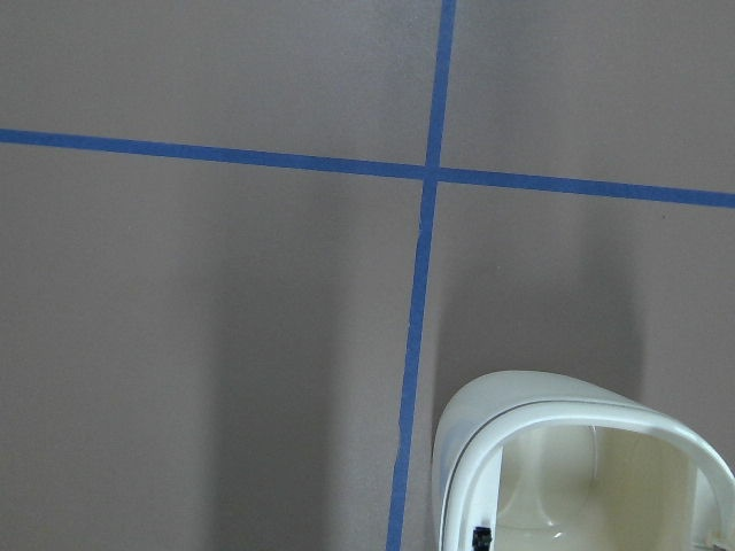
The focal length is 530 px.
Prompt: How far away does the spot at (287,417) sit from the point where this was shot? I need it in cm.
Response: About 38.7 centimetres

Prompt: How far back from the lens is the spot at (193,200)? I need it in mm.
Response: About 390 millimetres

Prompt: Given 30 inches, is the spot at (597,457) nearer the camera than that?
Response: Yes

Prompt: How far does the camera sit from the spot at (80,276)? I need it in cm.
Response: About 39.4 centimetres

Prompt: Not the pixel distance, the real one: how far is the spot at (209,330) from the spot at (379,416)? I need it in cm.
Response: About 13.9 centimetres

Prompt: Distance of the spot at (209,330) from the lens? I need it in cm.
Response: About 39.0 centimetres

